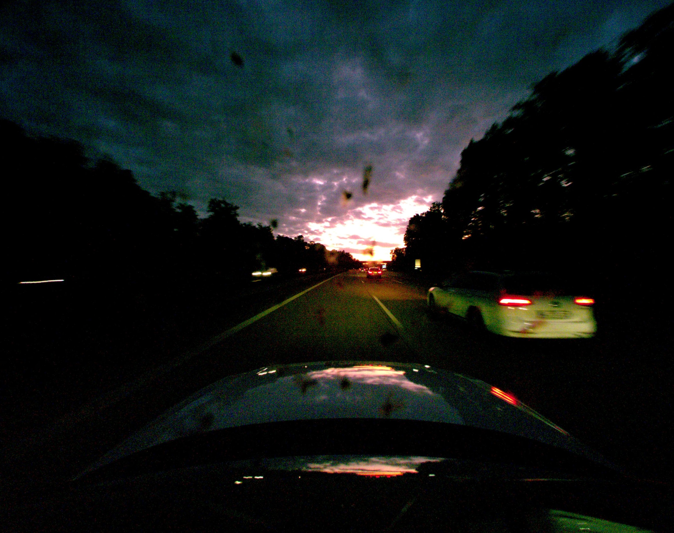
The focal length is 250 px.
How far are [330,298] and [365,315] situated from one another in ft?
14.7

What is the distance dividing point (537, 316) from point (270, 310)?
7504 millimetres

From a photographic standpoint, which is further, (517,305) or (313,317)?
(313,317)

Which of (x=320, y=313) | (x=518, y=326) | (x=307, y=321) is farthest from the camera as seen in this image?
(x=320, y=313)

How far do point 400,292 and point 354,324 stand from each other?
8853mm

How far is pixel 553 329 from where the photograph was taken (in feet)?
11.2

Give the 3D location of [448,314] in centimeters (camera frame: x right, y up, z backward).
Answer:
(290, -132, -685)

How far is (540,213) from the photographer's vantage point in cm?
4655

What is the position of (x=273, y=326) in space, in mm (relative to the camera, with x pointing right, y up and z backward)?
(-1775, -1559, -6520)

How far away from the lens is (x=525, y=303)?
3902mm

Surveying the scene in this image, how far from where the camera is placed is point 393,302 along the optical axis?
1063cm

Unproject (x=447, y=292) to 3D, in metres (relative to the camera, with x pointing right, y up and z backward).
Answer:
(2.91, -0.74, -6.92)

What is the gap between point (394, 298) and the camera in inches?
477

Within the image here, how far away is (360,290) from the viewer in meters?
15.8

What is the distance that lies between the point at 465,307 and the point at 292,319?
4.51m

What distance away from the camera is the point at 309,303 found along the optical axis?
10.4 meters

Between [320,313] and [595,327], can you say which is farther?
[320,313]

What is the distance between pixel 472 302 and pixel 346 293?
29.9ft

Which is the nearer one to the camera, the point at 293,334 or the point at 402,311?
the point at 293,334

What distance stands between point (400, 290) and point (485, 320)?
11023mm

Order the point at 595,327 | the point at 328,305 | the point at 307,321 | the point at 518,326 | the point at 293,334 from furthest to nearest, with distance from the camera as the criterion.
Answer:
1. the point at 328,305
2. the point at 307,321
3. the point at 293,334
4. the point at 518,326
5. the point at 595,327

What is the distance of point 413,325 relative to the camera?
643 centimetres

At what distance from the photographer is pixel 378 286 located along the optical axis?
61.8 ft
